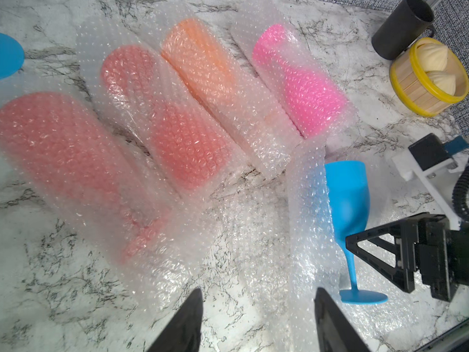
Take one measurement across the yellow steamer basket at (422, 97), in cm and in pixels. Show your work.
Real size ≈ 14.4 cm
Edge pixels: (407, 50), (449, 105)
Size in the image = √((449 − 407)² + (105 − 50)²) = 69 px
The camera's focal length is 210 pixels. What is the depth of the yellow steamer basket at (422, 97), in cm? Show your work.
Depth = focal length × real size / size in the image = 210 × 14.4 / 69 = 43.8 cm
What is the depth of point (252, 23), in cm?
34.9
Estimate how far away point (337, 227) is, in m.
0.261
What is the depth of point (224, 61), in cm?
28.5
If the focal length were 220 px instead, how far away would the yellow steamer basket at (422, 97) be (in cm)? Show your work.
Depth = focal length × real size / size in the image = 220 × 14.4 / 69 = 45.9 cm
